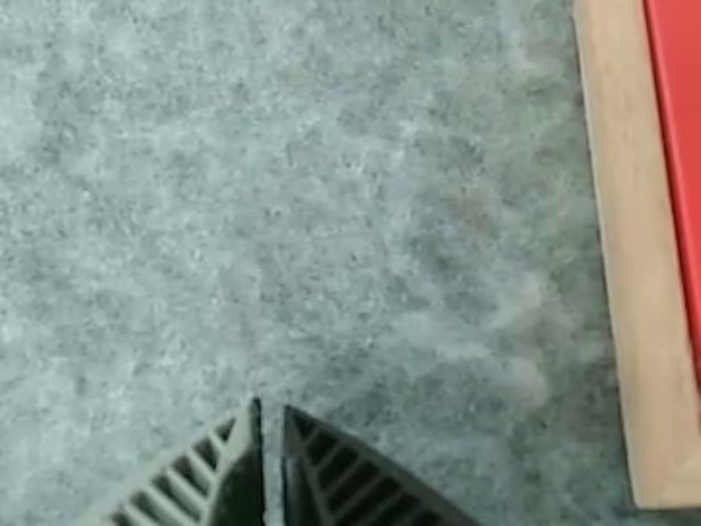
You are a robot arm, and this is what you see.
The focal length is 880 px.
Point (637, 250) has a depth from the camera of 13.6 centimeters.
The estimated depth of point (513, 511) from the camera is 13.2 centimeters.
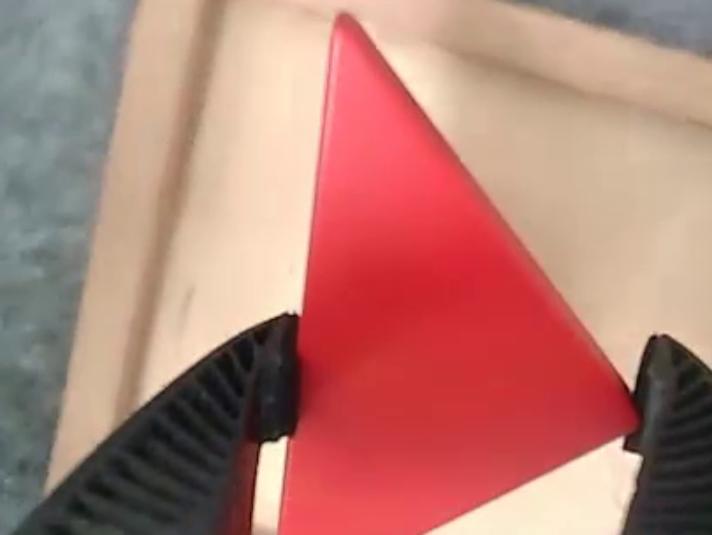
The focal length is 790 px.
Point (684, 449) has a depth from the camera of 9.7 centimeters.
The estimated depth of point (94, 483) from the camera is 9.1 centimeters.
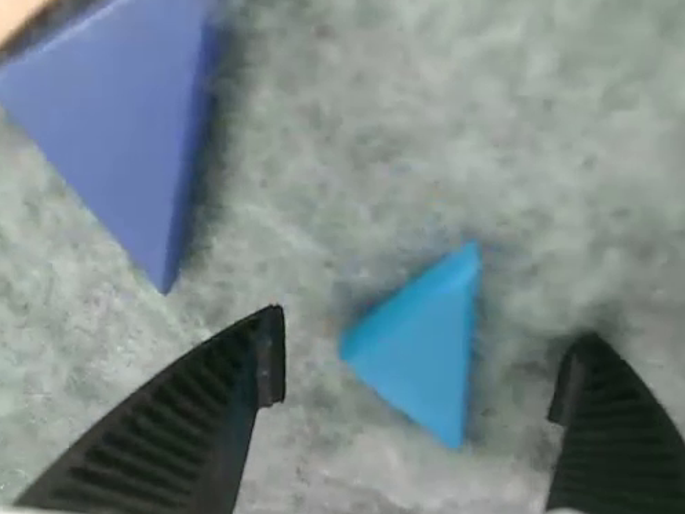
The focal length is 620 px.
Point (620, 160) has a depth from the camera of 9.2 centimeters.
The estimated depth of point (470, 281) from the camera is 10.4 centimeters.
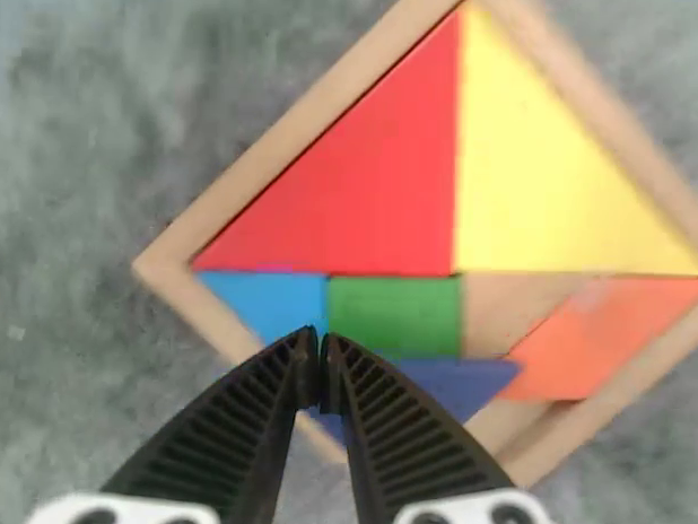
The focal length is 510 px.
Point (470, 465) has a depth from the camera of 8.6 centimeters.
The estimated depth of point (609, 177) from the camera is 13.3 centimeters.
